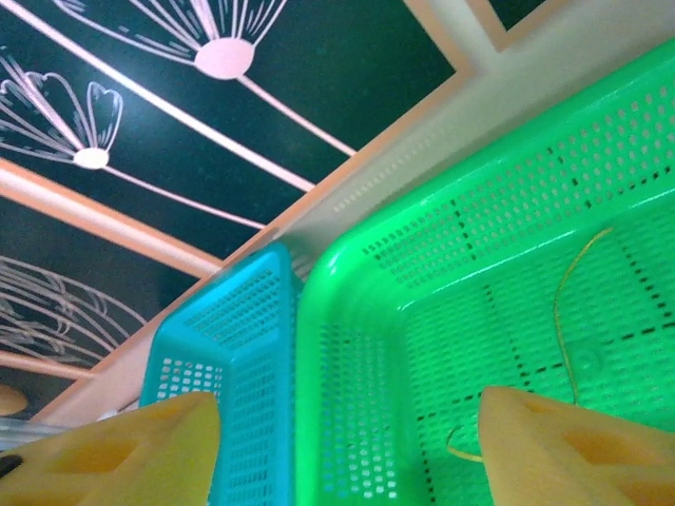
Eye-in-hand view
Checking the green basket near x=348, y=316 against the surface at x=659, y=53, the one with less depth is the surface at x=659, y=53.
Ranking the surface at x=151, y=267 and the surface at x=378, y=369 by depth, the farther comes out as the surface at x=151, y=267.
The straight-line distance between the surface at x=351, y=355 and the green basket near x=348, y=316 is 3.5cm.
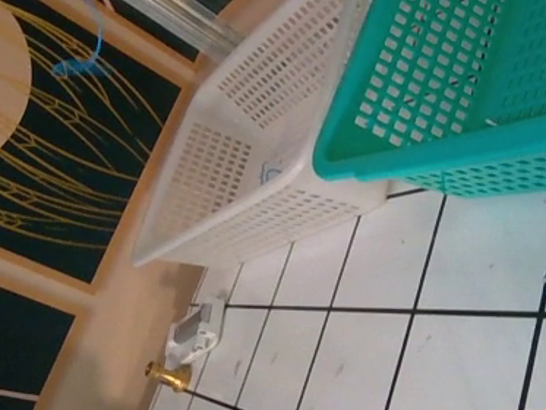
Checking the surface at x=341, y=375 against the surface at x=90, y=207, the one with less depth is the surface at x=341, y=375.
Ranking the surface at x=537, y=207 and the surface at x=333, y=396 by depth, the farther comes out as the surface at x=333, y=396.
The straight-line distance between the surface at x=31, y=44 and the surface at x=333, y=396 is 60.0cm.
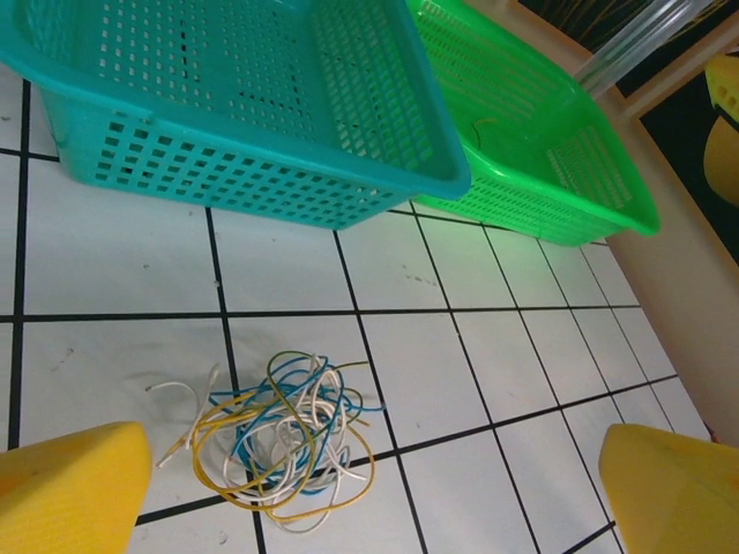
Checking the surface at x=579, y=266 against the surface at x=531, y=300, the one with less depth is the surface at x=531, y=300.
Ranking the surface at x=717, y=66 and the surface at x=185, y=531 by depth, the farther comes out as the surface at x=717, y=66.
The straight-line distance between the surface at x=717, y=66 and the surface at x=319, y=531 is 61.4cm.
